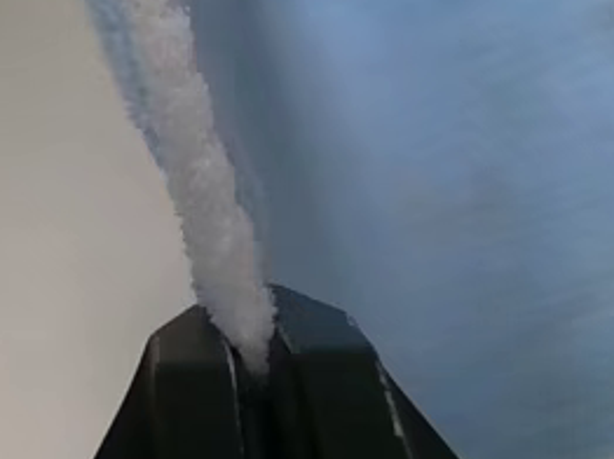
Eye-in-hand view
how far is the spot at (179, 340) from the spot at (366, 97) in real life
1) 28.1 centimeters 2) 15.2 centimeters
2) 15.2 centimeters
Measure the straight-line distance from the spot at (134, 429) to the spot at (486, 151).
1) 30.5 centimeters 2) 9.6 centimeters 3) 54.4 centimeters 4) 17.1 centimeters
4) 17.1 centimeters
is the spot at (167, 333) closer than 11 centimeters to the camera
1) No 2) Yes
2) Yes
Does the spot at (486, 151) appear deeper in the image than the spot at (179, 340)?
1) Yes 2) No
1) Yes
How far from the camera would you say the spot at (366, 97) is?
1) 22.1 centimeters 2) 33.8 centimeters 3) 78.8 centimeters 4) 51.6 centimeters
1) 22.1 centimeters
